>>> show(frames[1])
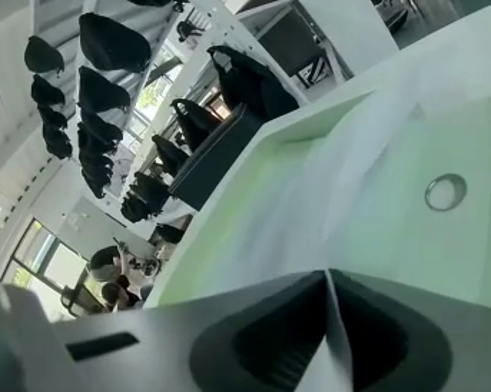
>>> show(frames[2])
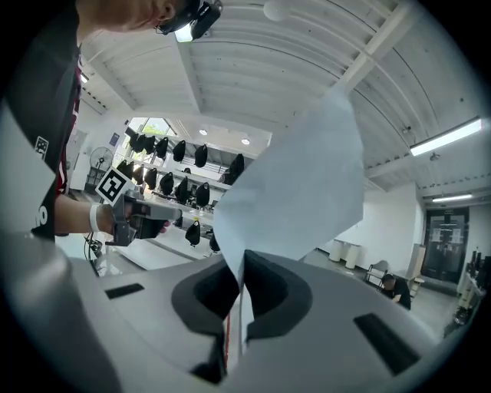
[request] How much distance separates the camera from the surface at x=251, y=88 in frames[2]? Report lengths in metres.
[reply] 1.30
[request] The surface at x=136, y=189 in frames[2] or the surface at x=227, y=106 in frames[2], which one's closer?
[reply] surface at x=136, y=189 in frames[2]
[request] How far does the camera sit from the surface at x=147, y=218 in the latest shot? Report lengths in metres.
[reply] 0.23
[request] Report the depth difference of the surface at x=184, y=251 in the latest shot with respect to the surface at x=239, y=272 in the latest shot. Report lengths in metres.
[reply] 1.04
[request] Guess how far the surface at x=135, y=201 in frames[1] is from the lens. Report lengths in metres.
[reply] 1.59
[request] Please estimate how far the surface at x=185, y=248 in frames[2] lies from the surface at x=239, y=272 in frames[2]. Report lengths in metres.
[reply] 1.36
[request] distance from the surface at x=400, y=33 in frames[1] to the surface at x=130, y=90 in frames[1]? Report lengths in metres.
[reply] 2.39
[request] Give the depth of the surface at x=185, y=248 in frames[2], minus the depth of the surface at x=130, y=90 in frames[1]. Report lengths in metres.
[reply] -0.37
